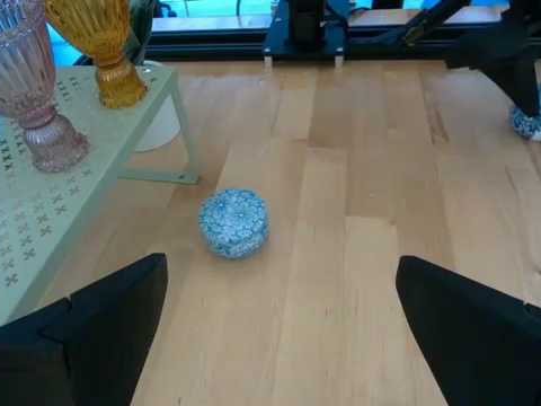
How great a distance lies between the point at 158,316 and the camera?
9.8cm

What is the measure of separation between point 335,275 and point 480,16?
20.24 inches

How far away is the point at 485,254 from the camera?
0.329m

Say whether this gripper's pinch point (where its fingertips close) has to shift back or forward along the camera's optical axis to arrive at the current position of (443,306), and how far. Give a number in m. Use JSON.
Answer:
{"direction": "back", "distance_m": 0.023}

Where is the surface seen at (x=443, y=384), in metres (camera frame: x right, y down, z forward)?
(0.041, 0.043, 0.088)

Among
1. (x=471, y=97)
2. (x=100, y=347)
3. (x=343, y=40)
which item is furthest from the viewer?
(x=343, y=40)

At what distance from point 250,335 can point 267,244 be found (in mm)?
89

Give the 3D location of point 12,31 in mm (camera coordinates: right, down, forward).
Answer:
(-126, -84, 169)

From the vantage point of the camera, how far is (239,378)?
27.0 centimetres

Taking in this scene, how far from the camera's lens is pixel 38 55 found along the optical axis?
0.185 meters

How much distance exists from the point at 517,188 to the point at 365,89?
8.82 inches

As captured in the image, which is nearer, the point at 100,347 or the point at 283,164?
the point at 100,347

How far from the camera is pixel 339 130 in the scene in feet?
1.488

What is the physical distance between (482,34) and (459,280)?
34.1 cm

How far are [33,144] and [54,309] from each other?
0.661ft

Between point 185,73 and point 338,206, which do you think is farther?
point 185,73

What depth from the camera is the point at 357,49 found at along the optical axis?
1.790 ft

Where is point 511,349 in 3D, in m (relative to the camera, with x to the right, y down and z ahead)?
(0.044, 0.027, 0.068)

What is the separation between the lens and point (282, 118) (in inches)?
18.73

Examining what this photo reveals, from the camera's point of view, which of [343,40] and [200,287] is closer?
[200,287]

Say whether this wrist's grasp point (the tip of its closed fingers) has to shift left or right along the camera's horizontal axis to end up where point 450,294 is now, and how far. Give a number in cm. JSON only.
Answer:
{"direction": "right", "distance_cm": 3.8}

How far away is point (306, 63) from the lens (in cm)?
56.2

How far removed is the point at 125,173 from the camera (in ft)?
1.392

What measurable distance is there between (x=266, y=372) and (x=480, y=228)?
0.235 m

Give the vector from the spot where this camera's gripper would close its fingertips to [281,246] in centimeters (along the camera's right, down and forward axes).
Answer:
(0.7, 2.1, 23.6)

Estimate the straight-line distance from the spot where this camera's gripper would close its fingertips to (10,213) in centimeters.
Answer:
19.0

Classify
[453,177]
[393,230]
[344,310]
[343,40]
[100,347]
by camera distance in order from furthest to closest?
1. [343,40]
2. [453,177]
3. [393,230]
4. [344,310]
5. [100,347]
